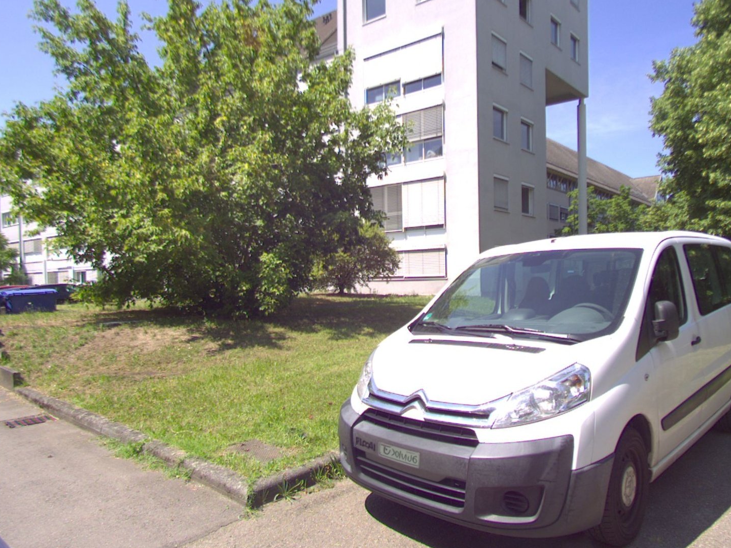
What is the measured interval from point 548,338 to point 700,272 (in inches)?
72.3

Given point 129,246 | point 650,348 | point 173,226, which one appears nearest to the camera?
point 650,348

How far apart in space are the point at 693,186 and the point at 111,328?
19387 millimetres

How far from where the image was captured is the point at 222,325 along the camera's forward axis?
33.2ft

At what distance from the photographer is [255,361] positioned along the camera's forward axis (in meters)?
7.83

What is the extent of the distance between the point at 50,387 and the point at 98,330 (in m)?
2.31

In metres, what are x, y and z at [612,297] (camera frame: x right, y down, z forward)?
(2.11, 0.20, 4.26)

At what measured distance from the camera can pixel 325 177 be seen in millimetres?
10964

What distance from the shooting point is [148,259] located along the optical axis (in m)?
10.0

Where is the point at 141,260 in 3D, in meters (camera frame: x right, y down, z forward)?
(-4.25, -0.25, 9.79)

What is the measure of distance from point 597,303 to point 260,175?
719 cm

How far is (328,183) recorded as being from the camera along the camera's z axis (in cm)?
1098

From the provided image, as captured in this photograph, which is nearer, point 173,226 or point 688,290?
point 688,290

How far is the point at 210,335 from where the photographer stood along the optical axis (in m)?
9.47

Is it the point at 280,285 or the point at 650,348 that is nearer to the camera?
the point at 650,348

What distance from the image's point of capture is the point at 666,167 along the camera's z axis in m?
18.0

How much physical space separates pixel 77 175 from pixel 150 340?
4.39 m

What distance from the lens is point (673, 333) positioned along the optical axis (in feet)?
10.0

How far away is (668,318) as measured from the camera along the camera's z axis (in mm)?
3065

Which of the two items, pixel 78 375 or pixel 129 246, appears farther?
pixel 129 246

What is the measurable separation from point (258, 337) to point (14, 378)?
3662 millimetres

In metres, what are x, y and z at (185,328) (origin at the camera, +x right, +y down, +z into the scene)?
(-3.45, 1.03, 9.84)

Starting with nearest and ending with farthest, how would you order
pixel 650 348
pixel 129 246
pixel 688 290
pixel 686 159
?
pixel 650 348, pixel 688 290, pixel 129 246, pixel 686 159
